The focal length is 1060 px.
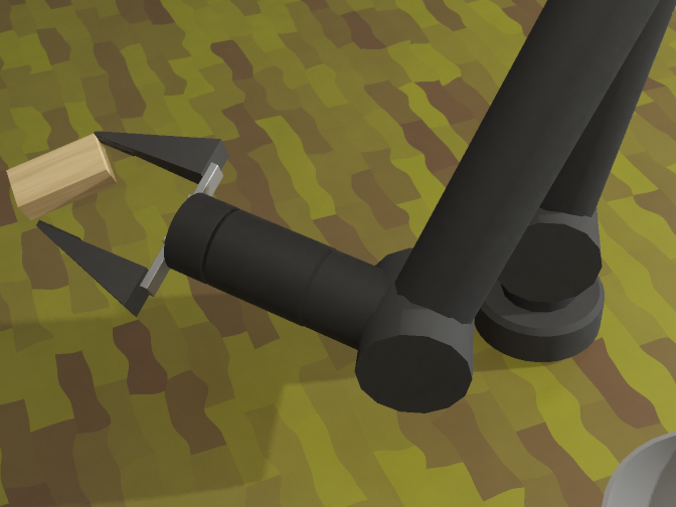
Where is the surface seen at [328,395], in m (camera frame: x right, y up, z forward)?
(-0.007, -0.102, 0.760)

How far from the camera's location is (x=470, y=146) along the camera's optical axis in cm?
63.8

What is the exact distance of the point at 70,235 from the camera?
74.6 cm

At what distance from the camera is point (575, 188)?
68.6 cm

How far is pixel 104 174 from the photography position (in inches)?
29.93

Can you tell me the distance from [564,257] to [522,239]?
32mm

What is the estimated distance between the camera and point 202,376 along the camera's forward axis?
780 millimetres

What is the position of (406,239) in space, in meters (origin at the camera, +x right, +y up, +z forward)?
(0.057, 0.011, 0.883)

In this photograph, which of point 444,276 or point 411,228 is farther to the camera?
point 411,228

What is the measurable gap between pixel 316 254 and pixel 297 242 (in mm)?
16

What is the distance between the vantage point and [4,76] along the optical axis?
43.47 inches

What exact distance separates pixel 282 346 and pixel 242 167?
22.9cm

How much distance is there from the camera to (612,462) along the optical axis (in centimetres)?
70.5

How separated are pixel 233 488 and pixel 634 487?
0.257 meters

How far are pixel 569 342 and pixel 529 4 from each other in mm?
531

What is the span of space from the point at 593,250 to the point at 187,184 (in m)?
0.397

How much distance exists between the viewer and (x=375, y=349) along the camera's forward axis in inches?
25.61

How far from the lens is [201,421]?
0.748 metres

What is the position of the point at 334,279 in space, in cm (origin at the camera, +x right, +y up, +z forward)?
(-0.2, -1.6, 68.3)
